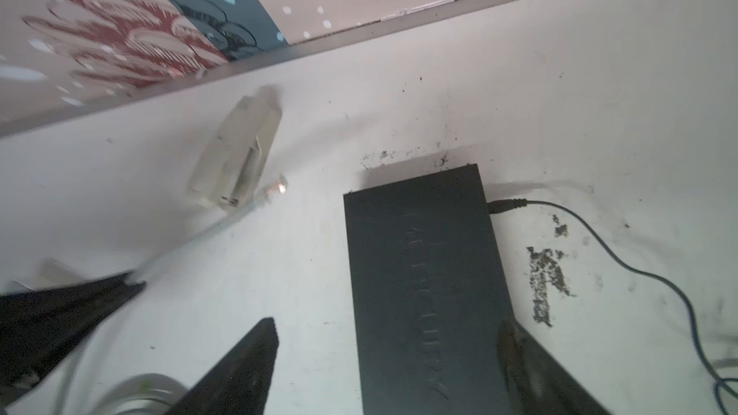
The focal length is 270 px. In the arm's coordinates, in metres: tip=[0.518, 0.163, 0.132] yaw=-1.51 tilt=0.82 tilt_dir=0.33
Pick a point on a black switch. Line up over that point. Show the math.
Black switch: at (422, 295)
Spot straight below the gripper: (425, 301)
Gap right in the picture ~ -0.002 m
Gap up in the picture ~ 0.003 m
Picture right, in the arm's axes = (cos(yaw), sin(yaw)) = (cos(-1.51), sin(-1.51)) = (0.061, -0.998)
Picture up, in the arm's axes = (-sin(yaw), cos(yaw)) = (0.998, 0.061)
Move = gap right * picture right + gap up * picture up = -0.002 * (0.061, -0.998) + 0.003 * (0.998, 0.061) = (0.003, 0.002) m
New position = tip + move = (0.518, 0.163) + (0.003, 0.002) = (0.521, 0.165) m
Distance to move = sqrt(0.003**2 + 0.002**2) = 0.004 m
Lined up before moving (within 0.02 m)? 0.004 < 0.02, so yes
